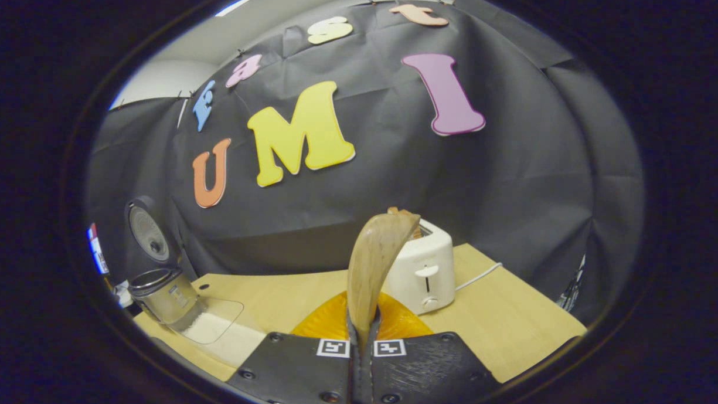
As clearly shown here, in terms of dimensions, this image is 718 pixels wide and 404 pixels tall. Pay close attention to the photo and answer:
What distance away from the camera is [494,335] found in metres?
0.177

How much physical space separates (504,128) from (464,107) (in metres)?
0.142

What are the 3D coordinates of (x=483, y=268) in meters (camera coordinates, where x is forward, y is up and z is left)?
(0.382, -0.178, -0.314)

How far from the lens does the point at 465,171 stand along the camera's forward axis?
48.6 cm

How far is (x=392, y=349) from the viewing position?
58 mm

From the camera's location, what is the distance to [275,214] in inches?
24.47

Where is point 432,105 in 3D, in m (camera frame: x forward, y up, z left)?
(0.458, 0.317, -0.206)

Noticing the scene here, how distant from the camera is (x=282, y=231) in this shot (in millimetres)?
623

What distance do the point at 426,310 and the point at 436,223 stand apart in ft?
1.053

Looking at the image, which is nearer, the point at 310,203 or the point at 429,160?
the point at 429,160

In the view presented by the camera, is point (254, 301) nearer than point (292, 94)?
Yes

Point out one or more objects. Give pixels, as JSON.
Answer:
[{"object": "wooden spoon", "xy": [373, 267]}]

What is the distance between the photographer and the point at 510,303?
229mm

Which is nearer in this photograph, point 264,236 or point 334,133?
point 334,133

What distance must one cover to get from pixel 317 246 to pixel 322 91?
1.929 ft

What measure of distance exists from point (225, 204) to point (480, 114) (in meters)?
0.993

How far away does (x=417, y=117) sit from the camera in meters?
0.476

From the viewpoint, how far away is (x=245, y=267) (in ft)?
2.315
